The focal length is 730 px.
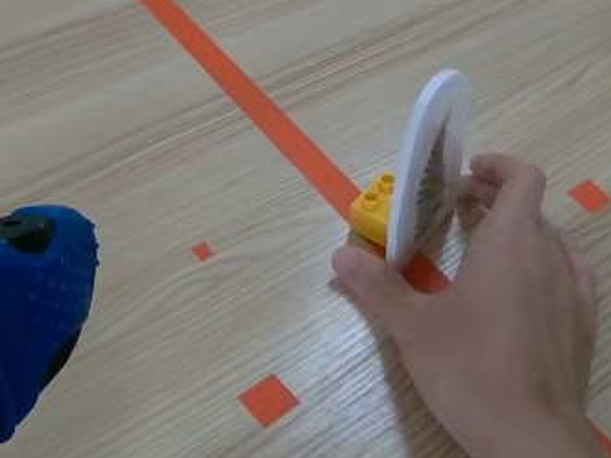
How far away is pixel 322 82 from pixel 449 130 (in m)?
0.154

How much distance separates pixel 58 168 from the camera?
0.417 metres

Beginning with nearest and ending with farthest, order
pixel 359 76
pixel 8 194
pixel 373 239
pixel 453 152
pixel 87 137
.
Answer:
1. pixel 453 152
2. pixel 373 239
3. pixel 8 194
4. pixel 87 137
5. pixel 359 76

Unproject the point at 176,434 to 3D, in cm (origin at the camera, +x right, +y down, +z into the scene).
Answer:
(-5.6, 8.9, 31.8)

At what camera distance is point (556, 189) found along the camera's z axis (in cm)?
41.0

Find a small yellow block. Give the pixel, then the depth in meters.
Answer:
[371, 213], 0.371 meters

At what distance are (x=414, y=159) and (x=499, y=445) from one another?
123 millimetres

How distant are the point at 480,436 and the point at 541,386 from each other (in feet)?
0.099

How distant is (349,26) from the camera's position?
506mm

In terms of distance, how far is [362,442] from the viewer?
316 millimetres

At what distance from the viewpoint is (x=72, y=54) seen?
48.3 centimetres

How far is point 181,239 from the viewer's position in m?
0.385

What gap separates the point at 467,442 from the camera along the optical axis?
0.282m

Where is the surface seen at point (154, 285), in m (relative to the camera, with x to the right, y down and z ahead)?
(-0.075, 0.028, 0.367)

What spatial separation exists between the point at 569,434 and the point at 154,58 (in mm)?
347

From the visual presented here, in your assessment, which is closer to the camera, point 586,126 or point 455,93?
point 455,93

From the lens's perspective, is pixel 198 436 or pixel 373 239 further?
pixel 373 239

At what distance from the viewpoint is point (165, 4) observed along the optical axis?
519mm
